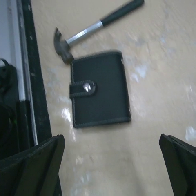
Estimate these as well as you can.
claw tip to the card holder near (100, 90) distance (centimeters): 10.9
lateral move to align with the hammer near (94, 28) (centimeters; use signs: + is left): 2.9
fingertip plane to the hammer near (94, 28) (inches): 8.3
